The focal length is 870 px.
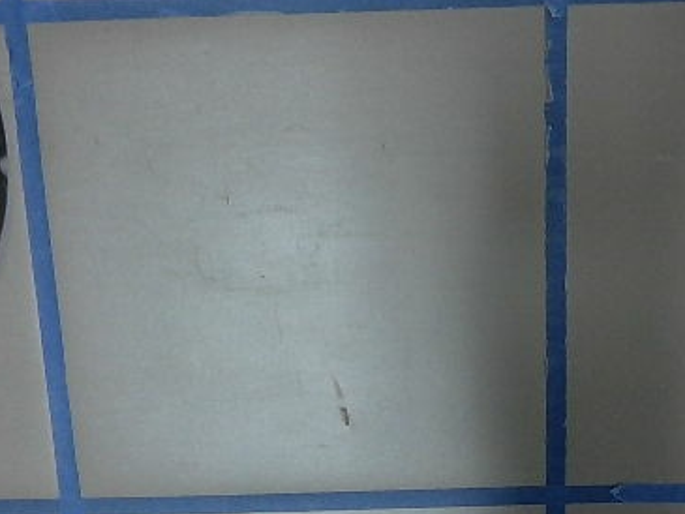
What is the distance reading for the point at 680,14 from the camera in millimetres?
372

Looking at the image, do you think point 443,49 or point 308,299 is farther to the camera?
point 308,299

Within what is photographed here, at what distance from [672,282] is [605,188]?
0.183 ft

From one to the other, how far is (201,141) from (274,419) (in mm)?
137

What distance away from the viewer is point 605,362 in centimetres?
40.7

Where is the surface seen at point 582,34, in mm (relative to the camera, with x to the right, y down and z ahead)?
(106, -99, 379)

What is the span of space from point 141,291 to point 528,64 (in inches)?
8.20

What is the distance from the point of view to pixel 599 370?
1.338 feet

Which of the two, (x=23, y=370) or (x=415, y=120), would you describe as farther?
(x=23, y=370)

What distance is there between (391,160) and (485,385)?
0.117 metres

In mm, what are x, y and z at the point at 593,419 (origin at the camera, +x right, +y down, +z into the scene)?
(122, 79, 413)

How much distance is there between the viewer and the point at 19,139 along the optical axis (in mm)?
414

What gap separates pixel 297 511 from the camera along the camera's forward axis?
1.439 feet

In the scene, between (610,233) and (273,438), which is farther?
(273,438)

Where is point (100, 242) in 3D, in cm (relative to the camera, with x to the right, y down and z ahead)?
(-11.2, -0.6, 42.1)

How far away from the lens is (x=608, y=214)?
15.47 inches

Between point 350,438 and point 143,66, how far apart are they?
19.9cm

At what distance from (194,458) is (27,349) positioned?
0.312ft

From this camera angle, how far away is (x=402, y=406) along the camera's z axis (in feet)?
1.383

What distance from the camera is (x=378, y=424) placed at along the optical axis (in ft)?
1.394

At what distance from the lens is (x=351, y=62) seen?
1.286 ft
